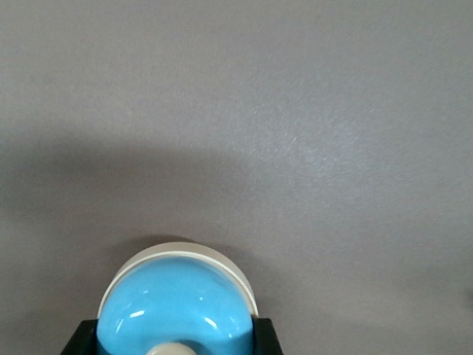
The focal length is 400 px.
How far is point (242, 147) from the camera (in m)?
0.17
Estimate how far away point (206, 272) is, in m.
0.14
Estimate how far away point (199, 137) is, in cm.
17.2
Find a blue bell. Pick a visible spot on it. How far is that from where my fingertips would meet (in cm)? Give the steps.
Where the fingertips would meet: at (175, 336), depth ≈ 16.4 cm
Blue bell: at (175, 344), depth ≈ 12.4 cm
Ahead = object depth − fingertip depth = 12.4 − 16.4 = -4.0 cm
Right of the fingertips ≈ 0.2 cm
Down from the fingertips ≈ -1.2 cm
Total distance = √(ahead² + right² + down²) = √((-4.0)² + 0.2² + (-1.2)²) = 4.2 cm
